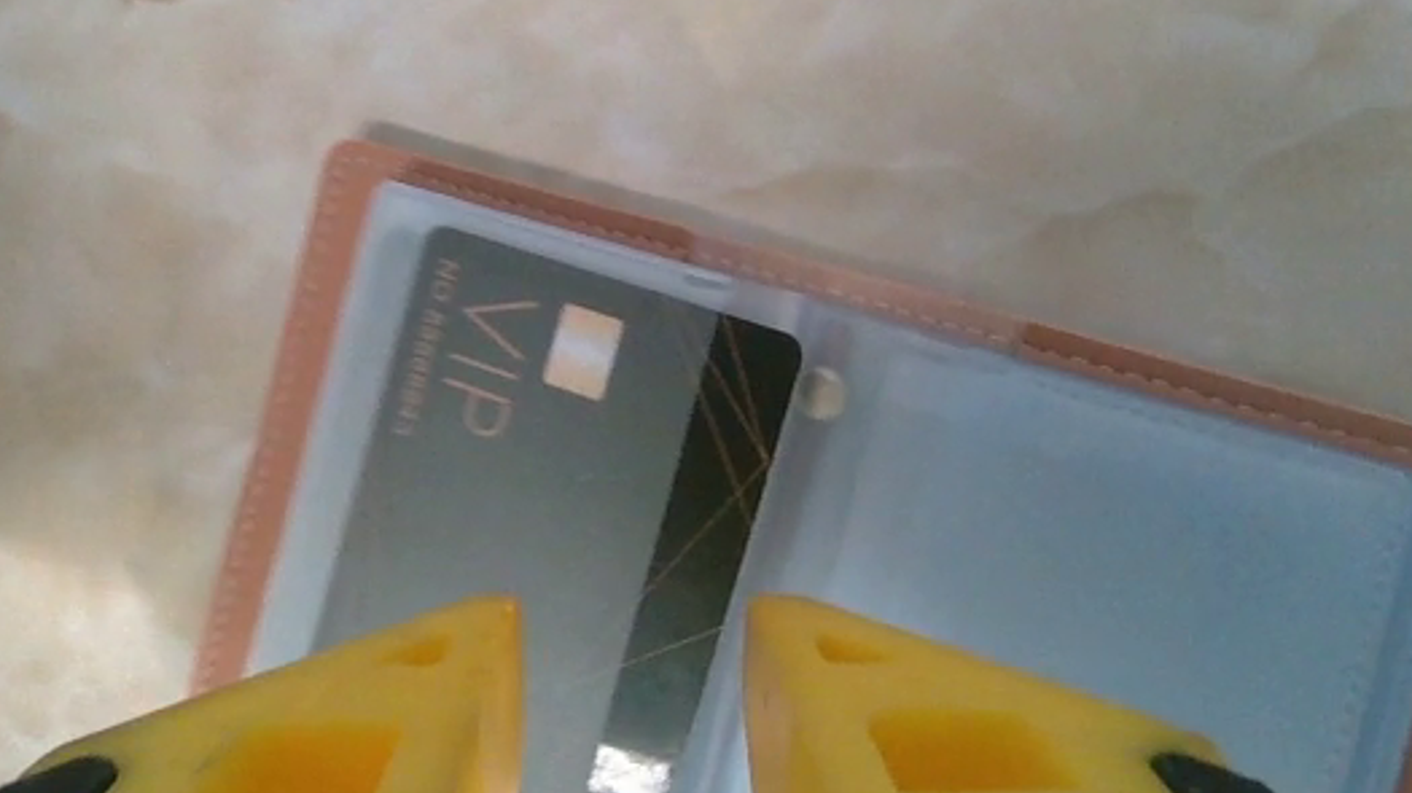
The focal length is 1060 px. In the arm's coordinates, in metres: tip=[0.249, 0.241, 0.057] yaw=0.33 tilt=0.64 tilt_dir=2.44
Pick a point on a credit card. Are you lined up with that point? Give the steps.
Credit card: at (550, 482)
Where the gripper would land if it went straight down: (748, 560)
Offset right in the image: about -0.027 m
Offset up in the image: about 0.008 m
Image right, in the arm's axes = (cos(yaw), sin(yaw)) = (cos(0.33), sin(0.33)) = (0.946, 0.324)
Image up, in the arm's axes = (-sin(yaw), cos(yaw)) = (-0.324, 0.946)
Move = offset right * image right + offset up * image up = -0.027 * (0.946, 0.324) + 0.008 * (-0.324, 0.946) = (-0.028, -0.001) m
New position = tip + move = (0.249, 0.241) + (-0.028, -0.001) = (0.221, 0.240) m
Length of the move = sqrt((-0.028)^2 + (-0.001)^2) = 0.028 m
Lined up (within 0.02 m)? 0.028 >= 0.02, so no
